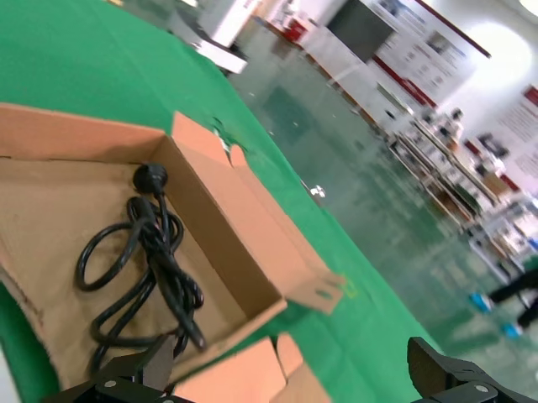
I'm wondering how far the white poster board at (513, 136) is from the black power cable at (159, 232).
The vector from the black power cable at (159, 232) to the white poster board at (513, 136) has a length of 658.8 centimetres.
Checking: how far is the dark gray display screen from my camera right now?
The camera sees the dark gray display screen at a depth of 643.2 centimetres.
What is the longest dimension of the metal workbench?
A ruler laid along the metal workbench would read about 198.7 centimetres.
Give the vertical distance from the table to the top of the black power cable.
Measured up from the table, the highest point of the black power cable is at 6.4 centimetres.
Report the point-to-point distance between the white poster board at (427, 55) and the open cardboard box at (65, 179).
In the real scene, the white poster board at (427, 55) and the open cardboard box at (65, 179) are separated by 700.5 centimetres, point to point.
